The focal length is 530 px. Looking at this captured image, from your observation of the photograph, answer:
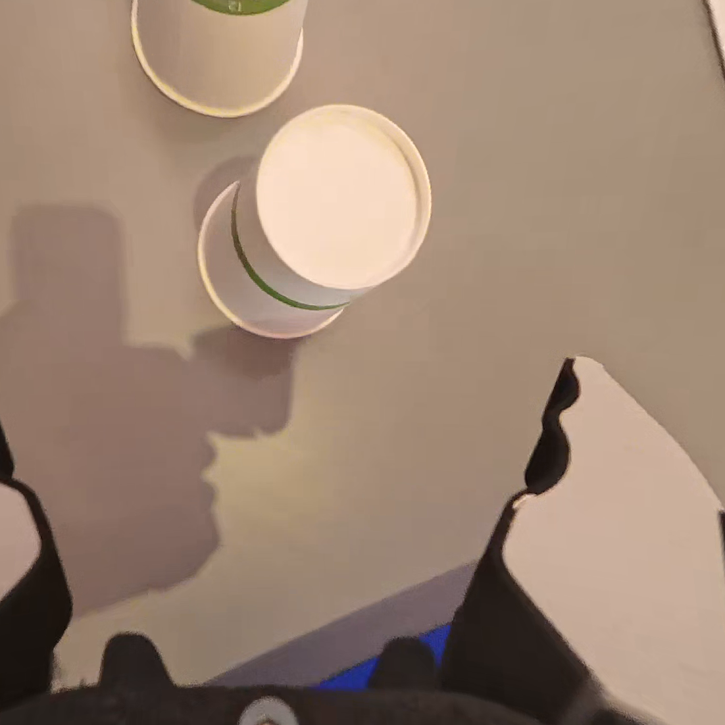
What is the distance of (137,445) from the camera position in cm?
25.9

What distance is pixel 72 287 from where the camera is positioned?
0.247 meters

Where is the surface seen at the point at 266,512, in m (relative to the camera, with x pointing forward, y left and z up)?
(0.284, 0.055, -0.083)

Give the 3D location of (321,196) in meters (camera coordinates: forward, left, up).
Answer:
(0.181, 0.016, 0.056)

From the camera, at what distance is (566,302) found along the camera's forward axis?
0.349m

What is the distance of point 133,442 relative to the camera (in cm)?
25.9

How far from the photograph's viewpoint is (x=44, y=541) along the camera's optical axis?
65mm

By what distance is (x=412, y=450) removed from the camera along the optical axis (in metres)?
0.314

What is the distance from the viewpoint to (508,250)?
33.4cm

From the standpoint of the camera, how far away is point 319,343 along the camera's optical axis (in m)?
0.294

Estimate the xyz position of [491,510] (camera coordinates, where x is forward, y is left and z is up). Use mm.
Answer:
(332, -72, -89)

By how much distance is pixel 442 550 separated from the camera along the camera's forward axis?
32.2 centimetres
